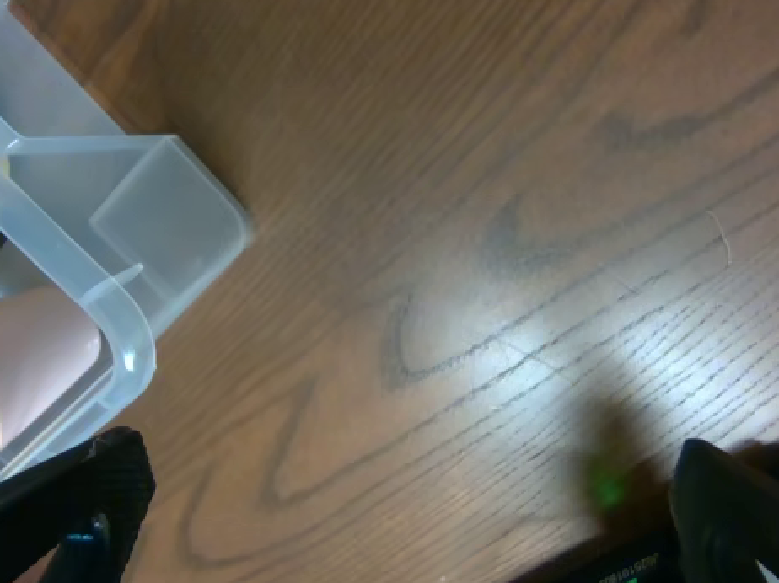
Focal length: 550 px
Q1. Should you shift left or right to be lined up with the container at (110, 204)? Tell me briefly.
A1. Confirmed: left.

Q2. how much further forward from the fingertips to the container at (110, 204)
Tell me briefly.
A2. About 8.6 inches along the axis.

